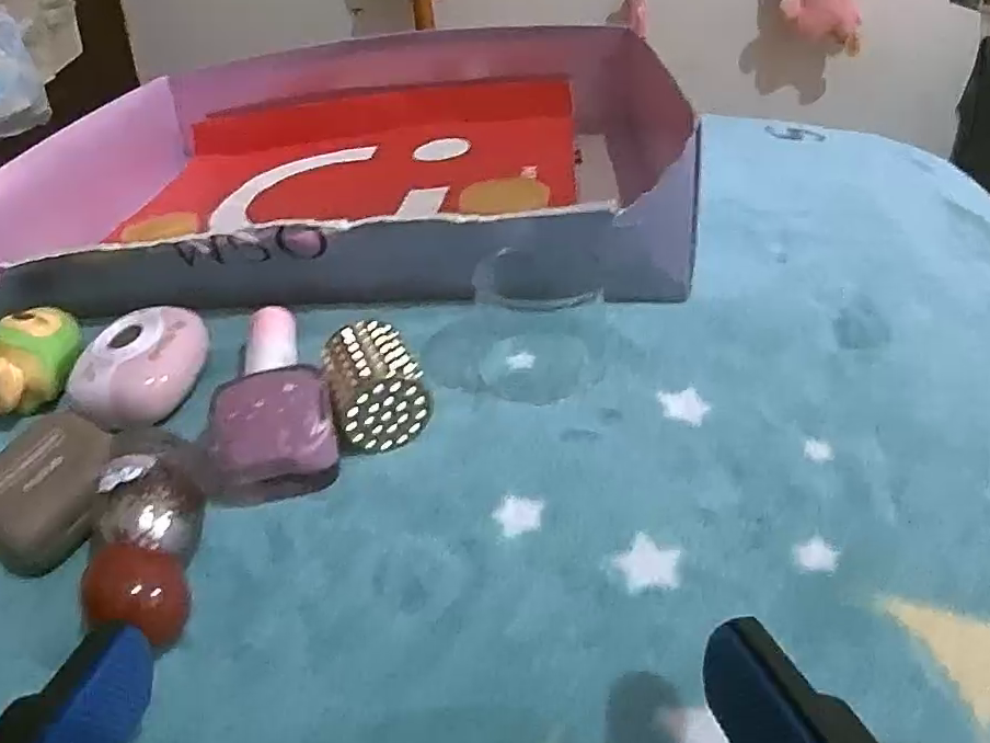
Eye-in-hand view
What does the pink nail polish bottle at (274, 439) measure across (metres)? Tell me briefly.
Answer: Close to 0.033 m.
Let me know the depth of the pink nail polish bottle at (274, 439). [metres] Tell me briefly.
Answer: Roughly 0.171 m.
